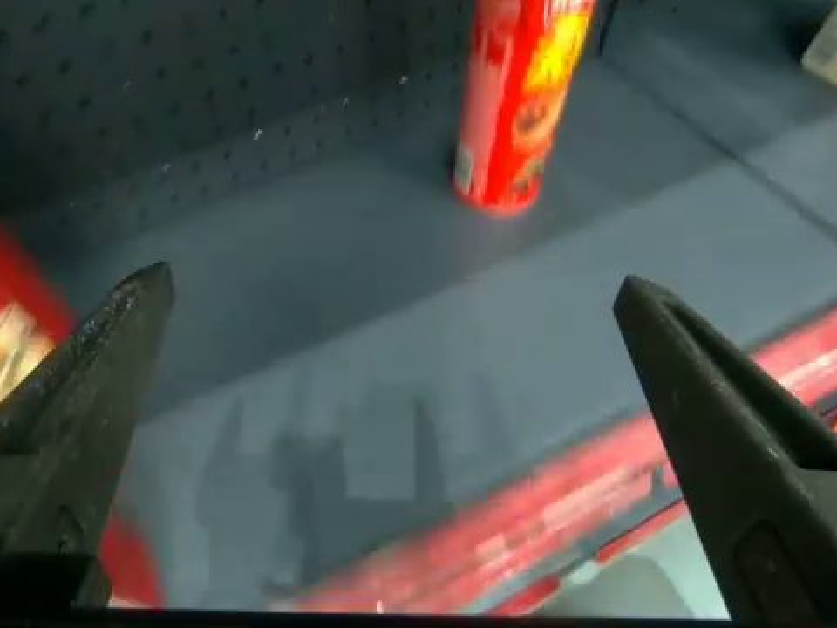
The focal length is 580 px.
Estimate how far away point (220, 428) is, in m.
0.339
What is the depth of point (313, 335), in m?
0.370
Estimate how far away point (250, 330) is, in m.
0.375
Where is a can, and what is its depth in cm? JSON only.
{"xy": [529, 32], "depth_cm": 30.9}
